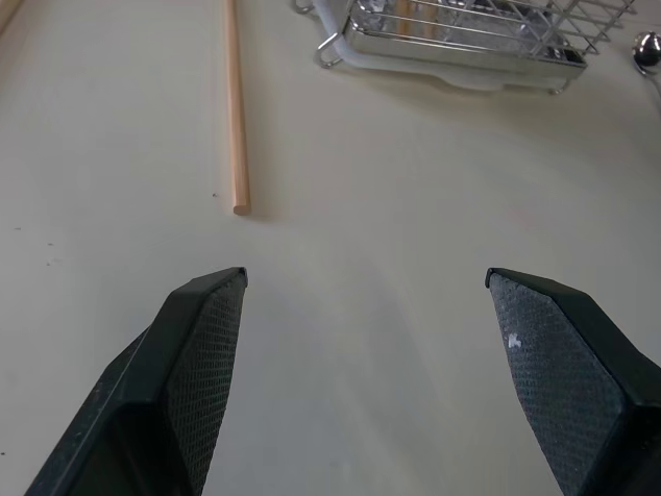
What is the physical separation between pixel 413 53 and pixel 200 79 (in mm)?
135

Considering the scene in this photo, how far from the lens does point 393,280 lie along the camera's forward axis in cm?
17.3

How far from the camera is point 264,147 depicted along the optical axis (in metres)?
0.19

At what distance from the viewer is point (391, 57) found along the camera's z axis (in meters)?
0.26

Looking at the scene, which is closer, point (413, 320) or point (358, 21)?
point (413, 320)

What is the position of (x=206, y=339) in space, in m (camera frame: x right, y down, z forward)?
(-0.022, 0.017, 0.075)

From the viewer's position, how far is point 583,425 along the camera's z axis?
0.07 meters

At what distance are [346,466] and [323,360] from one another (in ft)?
0.11

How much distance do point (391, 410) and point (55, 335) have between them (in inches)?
4.27

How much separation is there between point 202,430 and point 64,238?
10.2cm

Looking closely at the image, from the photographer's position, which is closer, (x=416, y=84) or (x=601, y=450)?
(x=601, y=450)

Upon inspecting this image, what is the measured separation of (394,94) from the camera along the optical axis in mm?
254

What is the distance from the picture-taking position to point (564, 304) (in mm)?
74

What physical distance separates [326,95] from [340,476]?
0.619ft

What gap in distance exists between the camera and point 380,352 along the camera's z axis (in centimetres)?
15.2

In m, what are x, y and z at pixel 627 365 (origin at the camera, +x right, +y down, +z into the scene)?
(0.045, 0.018, 0.062)

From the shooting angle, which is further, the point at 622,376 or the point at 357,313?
the point at 357,313

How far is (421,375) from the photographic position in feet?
0.49

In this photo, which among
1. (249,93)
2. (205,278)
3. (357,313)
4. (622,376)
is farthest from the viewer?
(249,93)

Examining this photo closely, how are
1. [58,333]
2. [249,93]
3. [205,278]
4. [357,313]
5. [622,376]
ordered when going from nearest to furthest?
[622,376] → [205,278] → [58,333] → [357,313] → [249,93]

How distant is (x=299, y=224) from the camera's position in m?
0.17

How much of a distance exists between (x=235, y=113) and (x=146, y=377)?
0.528 feet

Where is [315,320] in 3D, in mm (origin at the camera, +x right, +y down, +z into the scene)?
(-5, 27, 150)
